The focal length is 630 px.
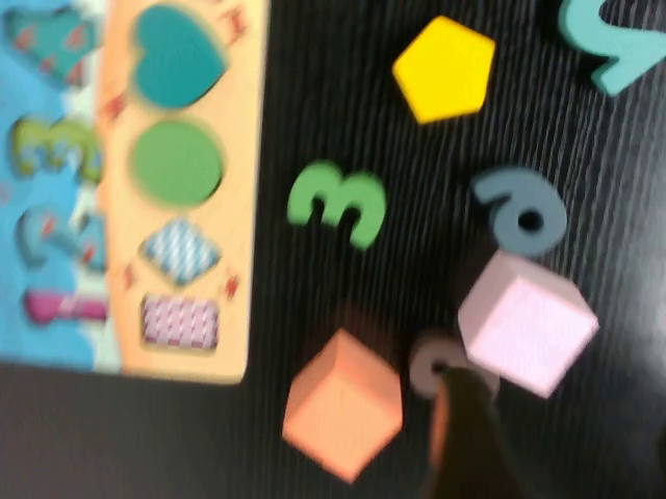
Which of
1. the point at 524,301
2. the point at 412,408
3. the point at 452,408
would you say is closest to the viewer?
the point at 452,408

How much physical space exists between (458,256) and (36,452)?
0.726 feet

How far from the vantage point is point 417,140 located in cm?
24.4

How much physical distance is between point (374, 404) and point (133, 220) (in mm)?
122

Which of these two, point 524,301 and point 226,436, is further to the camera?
point 226,436

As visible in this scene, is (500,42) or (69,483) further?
(69,483)

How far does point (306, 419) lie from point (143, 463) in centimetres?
10.1

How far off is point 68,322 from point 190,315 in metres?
0.06

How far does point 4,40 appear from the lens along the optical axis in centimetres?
24.3

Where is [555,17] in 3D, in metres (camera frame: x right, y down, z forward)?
(0.078, -0.085, 0.227)

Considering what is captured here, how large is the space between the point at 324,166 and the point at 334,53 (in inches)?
1.66

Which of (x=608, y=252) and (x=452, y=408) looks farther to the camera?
(x=608, y=252)

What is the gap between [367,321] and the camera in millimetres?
268

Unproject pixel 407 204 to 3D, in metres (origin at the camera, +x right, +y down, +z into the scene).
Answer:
(0.029, -0.020, 0.251)

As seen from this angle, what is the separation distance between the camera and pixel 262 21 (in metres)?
0.23

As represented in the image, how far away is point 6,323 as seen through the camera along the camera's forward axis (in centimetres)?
28.2

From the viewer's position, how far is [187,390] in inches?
11.24

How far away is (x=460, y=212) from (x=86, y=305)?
0.536 feet

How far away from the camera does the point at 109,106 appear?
246 millimetres

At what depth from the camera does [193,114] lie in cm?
24.4

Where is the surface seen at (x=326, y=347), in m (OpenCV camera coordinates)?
(-0.004, 0.040, 0.271)

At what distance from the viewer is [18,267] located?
27.2cm

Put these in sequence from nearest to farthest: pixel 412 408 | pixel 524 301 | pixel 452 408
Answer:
pixel 452 408 → pixel 524 301 → pixel 412 408
